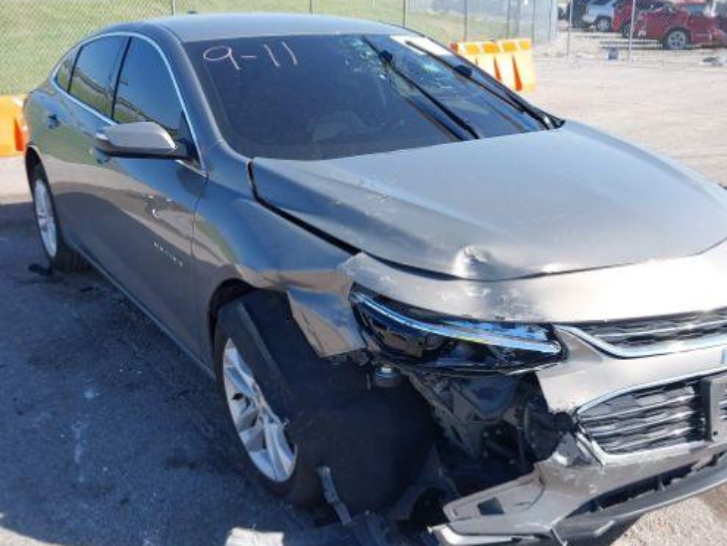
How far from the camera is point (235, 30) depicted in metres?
3.91

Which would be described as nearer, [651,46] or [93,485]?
[93,485]

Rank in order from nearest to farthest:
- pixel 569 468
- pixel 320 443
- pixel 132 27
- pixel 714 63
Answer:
1. pixel 569 468
2. pixel 320 443
3. pixel 132 27
4. pixel 714 63

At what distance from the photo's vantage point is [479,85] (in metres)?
4.04

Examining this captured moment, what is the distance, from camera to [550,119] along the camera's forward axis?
155 inches

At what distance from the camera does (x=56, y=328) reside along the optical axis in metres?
4.72

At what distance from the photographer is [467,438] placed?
7.68ft

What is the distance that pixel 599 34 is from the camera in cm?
3337

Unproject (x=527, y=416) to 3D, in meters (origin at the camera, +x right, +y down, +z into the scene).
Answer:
(0.45, 0.39, 2.18)

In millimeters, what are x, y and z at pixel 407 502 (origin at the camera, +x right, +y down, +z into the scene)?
(139, 722, 2509)

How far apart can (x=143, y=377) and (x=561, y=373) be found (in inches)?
102

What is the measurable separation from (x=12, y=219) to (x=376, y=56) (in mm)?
4472

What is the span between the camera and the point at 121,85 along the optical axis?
4134 millimetres

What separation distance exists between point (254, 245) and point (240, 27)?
5.49ft

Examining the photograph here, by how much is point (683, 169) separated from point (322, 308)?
1.80 metres

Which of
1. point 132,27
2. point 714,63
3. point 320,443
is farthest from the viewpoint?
point 714,63

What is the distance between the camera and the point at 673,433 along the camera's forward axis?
2.27 meters

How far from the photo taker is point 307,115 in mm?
3427

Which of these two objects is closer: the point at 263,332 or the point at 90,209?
the point at 263,332

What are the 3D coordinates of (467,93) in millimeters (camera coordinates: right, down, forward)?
(521, -899, 3901)

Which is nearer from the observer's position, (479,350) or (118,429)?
(479,350)

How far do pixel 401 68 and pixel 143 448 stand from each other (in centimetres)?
218

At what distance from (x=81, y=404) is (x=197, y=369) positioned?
0.60 metres
